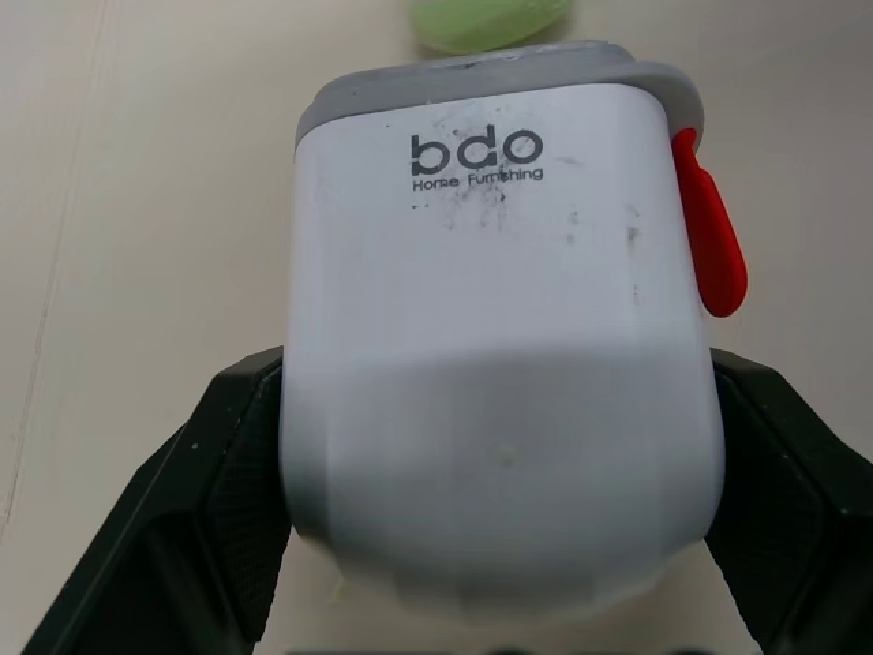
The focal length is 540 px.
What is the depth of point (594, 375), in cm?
6.8
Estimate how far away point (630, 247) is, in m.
0.074
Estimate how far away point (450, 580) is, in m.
0.066
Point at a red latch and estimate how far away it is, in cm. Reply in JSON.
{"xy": [719, 265], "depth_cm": 9.2}
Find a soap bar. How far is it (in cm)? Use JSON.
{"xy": [450, 26], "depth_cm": 15.9}
